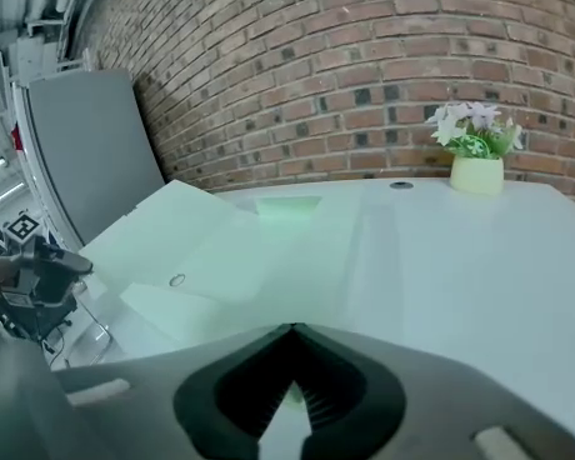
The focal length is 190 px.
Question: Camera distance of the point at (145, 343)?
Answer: 7.4 in

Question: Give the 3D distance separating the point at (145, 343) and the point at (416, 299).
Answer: 12.9 in

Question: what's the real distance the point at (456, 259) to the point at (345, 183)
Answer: 15.0 in

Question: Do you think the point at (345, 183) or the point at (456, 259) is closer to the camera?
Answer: the point at (456, 259)

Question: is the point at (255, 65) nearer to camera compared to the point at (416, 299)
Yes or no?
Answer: no

